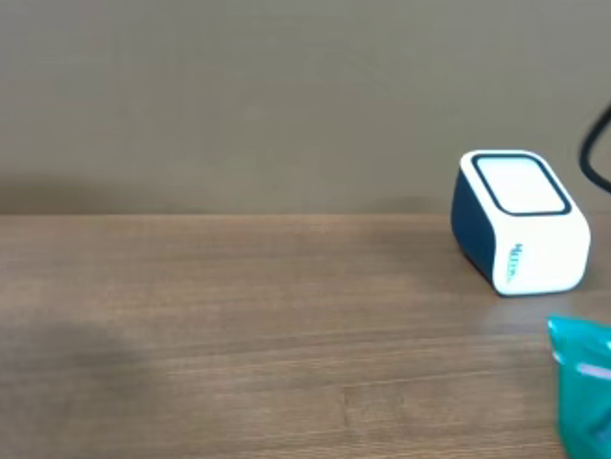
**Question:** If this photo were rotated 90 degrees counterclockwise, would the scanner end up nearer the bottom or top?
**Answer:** top

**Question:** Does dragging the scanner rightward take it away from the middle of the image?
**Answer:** yes

